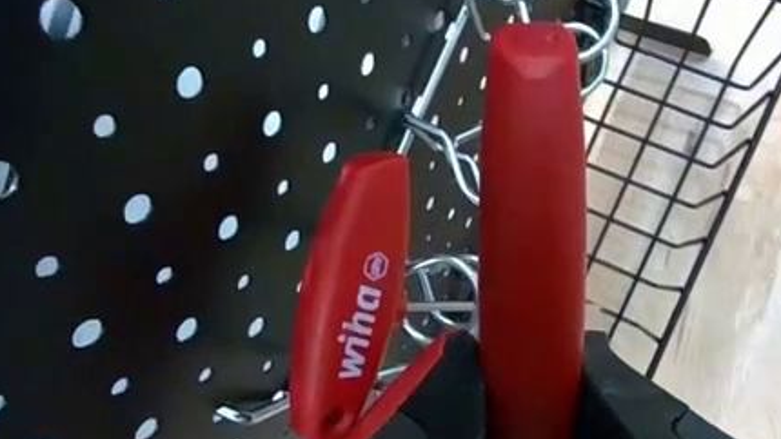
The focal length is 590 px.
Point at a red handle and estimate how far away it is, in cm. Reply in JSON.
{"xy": [355, 269], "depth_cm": 13.5}
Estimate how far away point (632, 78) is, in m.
0.387
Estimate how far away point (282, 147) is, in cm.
13.2
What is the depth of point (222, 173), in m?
0.119
